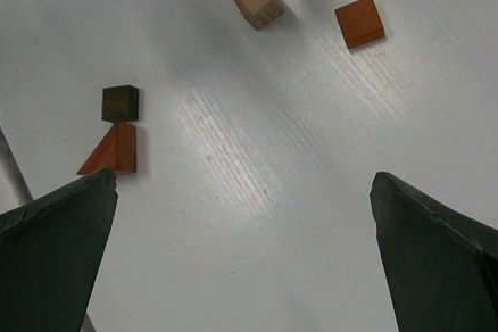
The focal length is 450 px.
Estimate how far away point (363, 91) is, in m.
0.342
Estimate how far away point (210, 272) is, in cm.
35.9
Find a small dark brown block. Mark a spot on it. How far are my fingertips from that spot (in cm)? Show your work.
Where the fingertips would meet: at (242, 180), depth: about 14.9 cm
Small dark brown block: at (121, 101), depth: about 39.5 cm
Forward = object depth - fingertip depth = 39.5 - 14.9 = 24.6 cm
Right of the fingertips: about -11.6 cm
Down from the fingertips: about -3.9 cm
Total distance = sqrt(forward^2 + right^2 + down^2) = sqrt(24.6^2 + (-11.6)^2 + (-3.9)^2) = 27.5 cm
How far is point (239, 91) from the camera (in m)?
0.375
